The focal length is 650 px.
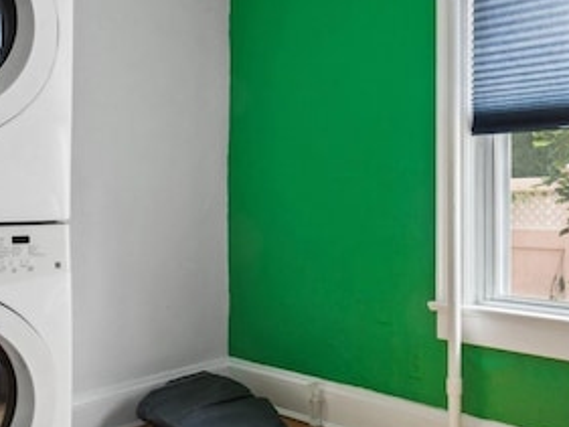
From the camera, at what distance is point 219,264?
10.2 ft

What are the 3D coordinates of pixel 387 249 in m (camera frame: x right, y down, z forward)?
(0.40, 0.14, 2.44)

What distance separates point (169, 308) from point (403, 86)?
141cm

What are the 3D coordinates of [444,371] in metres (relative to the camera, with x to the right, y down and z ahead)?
(0.57, 0.56, 2.25)

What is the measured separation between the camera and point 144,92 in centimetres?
283

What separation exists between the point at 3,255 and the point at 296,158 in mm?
1443

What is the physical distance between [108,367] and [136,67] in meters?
1.25

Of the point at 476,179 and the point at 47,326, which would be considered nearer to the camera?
the point at 47,326

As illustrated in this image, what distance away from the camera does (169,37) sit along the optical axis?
9.54 ft

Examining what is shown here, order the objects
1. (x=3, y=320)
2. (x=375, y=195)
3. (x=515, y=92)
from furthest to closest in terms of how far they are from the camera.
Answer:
(x=375, y=195), (x=515, y=92), (x=3, y=320)

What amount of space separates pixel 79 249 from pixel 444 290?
1435 millimetres

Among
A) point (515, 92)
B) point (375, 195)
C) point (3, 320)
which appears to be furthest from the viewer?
point (375, 195)

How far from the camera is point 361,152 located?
99.4 inches

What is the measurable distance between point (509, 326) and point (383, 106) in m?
0.94

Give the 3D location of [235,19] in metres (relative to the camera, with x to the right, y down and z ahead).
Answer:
(-0.21, -0.91, 3.08)

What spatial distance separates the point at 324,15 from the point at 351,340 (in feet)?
4.37

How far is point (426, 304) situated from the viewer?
2303mm

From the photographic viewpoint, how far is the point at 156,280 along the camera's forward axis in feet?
9.45

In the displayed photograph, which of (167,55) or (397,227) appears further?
(167,55)

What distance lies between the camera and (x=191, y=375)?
113 inches

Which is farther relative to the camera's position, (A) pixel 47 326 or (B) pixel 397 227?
(B) pixel 397 227

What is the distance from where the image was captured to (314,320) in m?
2.70

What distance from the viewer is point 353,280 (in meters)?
2.57
